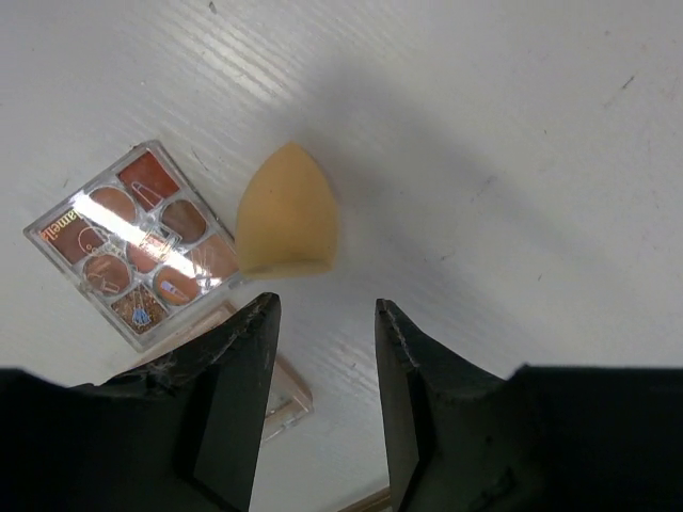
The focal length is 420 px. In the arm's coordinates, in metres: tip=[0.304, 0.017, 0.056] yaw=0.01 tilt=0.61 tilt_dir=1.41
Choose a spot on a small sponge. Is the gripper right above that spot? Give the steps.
Small sponge: pixel (285, 237)
Spot straight below the gripper: (317, 268)
Offset right in the image ≈ -0.013 m
Offset up in the image ≈ 0.023 m
Image right, in the arm's axes = (cos(yaw), sin(yaw)) = (cos(0.01), sin(0.01)) = (1.000, 0.010)
Image up, in the arm's axes = (-sin(yaw), cos(yaw)) = (-0.010, 1.000)
Move = offset right × image right + offset up × image up = -0.013 × (1.000, 0.010) + 0.023 × (-0.010, 1.000) = (-0.013, 0.023) m
New position = tip + move = (0.304, 0.017) + (-0.013, 0.023) = (0.291, 0.040) m
Distance to move = √((-0.013)² + 0.023²) = 0.026 m
Lined up (within 0.02 m)? 0.026 ≥ 0.02, so no
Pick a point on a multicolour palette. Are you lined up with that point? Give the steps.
Multicolour palette: pixel (136, 239)
Spot straight below the gripper: (317, 268)
Offset right in the image ≈ -0.077 m
Offset up in the image ≈ 0.016 m
Image right, in the arm's axes = (cos(yaw), sin(yaw)) = (cos(0.01), sin(0.01)) = (1.000, 0.010)
Image up, in the arm's axes = (-sin(yaw), cos(yaw)) = (-0.010, 1.000)
Move = offset right × image right + offset up × image up = -0.077 × (1.000, 0.010) + 0.016 × (-0.010, 1.000) = (-0.077, 0.015) m
New position = tip + move = (0.304, 0.017) + (-0.077, 0.015) = (0.227, 0.032) m
Distance to move = √((-0.077)² + 0.015²) = 0.078 m
Lined up (within 0.02 m)? 0.078 ≥ 0.02, so no
